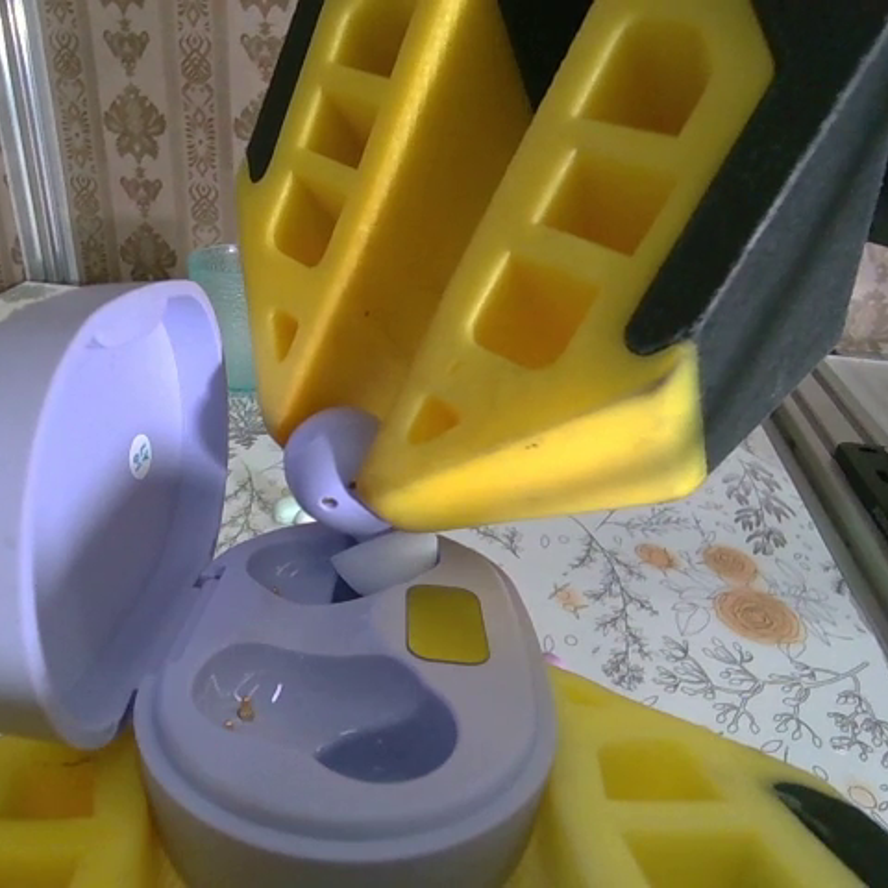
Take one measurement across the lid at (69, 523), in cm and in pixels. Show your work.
Actual span ≈ 3.8 cm
Endpoints: (37, 737), (106, 285)
Span in pixels = √((106 - 37)² + (737 - 285)²) = 457 px
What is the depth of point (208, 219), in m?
0.754
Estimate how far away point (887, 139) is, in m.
0.065
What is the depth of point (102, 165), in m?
0.757
